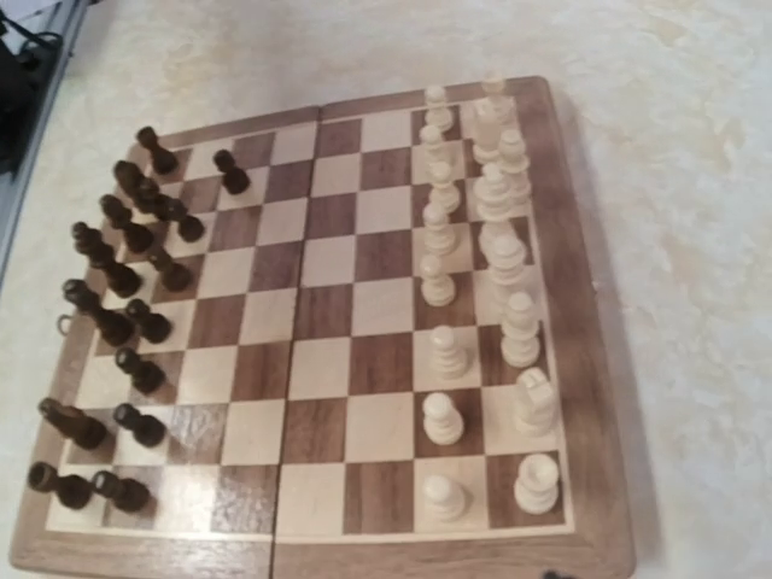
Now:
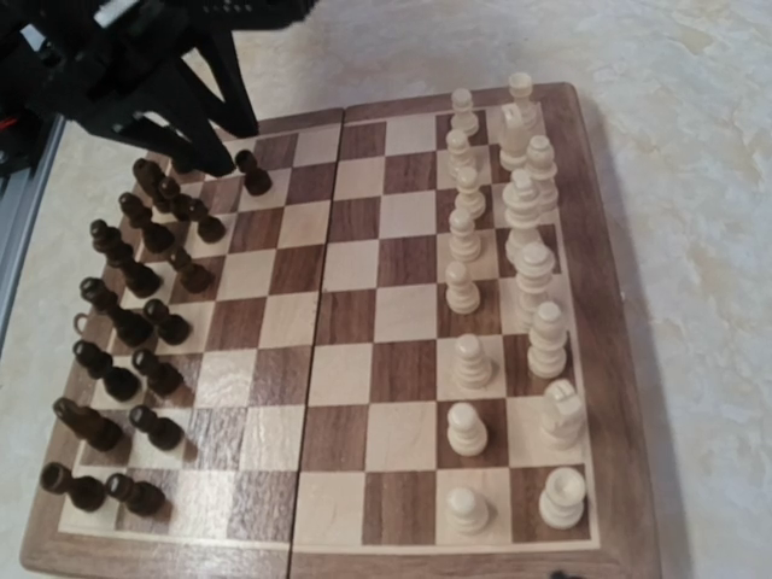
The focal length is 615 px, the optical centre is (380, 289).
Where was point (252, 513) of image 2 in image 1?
[235, 506]
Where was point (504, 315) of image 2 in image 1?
[479, 306]
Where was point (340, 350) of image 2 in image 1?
[319, 344]
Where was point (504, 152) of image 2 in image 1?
[477, 146]
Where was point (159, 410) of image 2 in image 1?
[143, 408]
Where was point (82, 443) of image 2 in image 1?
[67, 442]
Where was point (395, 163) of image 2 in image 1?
[370, 159]
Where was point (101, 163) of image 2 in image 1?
[82, 165]
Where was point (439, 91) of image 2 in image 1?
[415, 87]
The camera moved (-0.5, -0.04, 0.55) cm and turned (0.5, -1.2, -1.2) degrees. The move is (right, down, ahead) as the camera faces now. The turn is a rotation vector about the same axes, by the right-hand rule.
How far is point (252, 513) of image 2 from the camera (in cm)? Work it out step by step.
Same point in image 1: (235, 506)
Lens distortion: too large to triangulate
Depth by eye ≈ 25.0 cm
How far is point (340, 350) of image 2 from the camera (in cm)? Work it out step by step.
Same point in image 1: (319, 344)
Lens distortion: small
Without the rotation = (319, 344) rotated by (-0.5, 1.2, 1.2) degrees = (331, 348)
Parallax in x = 331 − 340 = -9 px, too small to triangulate
Depth by eye ≈ 28.6 cm
